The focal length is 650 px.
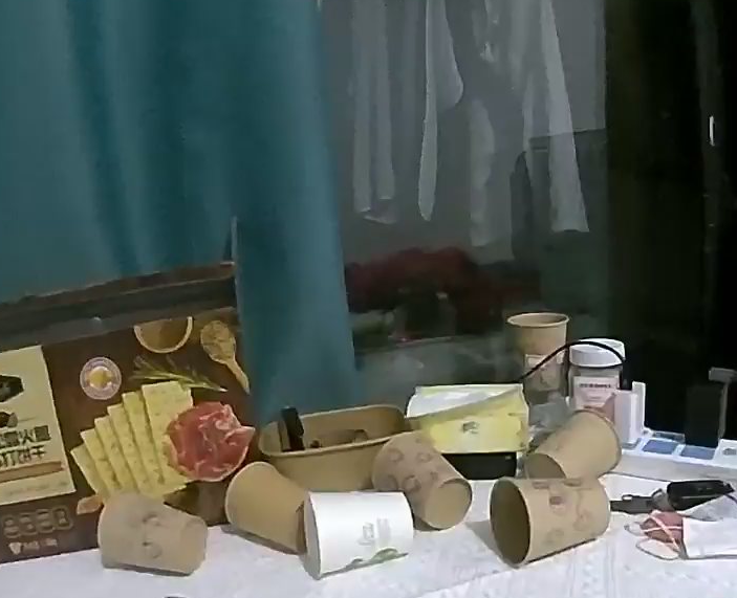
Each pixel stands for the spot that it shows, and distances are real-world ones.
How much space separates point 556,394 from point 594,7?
3.316ft

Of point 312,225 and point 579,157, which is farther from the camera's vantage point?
point 579,157

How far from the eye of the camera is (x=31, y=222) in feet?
2.128

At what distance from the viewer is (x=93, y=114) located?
26.24 inches

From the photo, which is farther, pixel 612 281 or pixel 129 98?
pixel 612 281

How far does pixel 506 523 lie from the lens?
0.509m

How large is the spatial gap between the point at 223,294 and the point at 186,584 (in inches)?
10.62

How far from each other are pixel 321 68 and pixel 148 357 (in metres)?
0.342

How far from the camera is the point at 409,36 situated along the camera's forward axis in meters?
1.153

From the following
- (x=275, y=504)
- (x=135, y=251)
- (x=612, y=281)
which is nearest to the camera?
(x=275, y=504)

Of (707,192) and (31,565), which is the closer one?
(31,565)

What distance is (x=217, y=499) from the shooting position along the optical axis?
0.619 metres

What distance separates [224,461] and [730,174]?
99.7 cm

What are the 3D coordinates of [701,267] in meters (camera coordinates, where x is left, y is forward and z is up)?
(-0.617, 1.095, 0.078)

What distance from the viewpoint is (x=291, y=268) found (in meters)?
0.701

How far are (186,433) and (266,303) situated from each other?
0.582ft

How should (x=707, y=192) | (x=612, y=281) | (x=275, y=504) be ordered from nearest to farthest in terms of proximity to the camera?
(x=275, y=504), (x=707, y=192), (x=612, y=281)

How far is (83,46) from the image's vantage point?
644mm

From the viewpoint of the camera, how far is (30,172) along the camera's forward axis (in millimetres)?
639

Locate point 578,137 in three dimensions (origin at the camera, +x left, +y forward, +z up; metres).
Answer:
(-0.467, 1.403, 0.386)

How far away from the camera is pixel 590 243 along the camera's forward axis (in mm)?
1374

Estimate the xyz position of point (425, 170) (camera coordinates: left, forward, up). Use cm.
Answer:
(-10.4, 123.7, 25.3)

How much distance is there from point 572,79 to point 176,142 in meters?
1.030
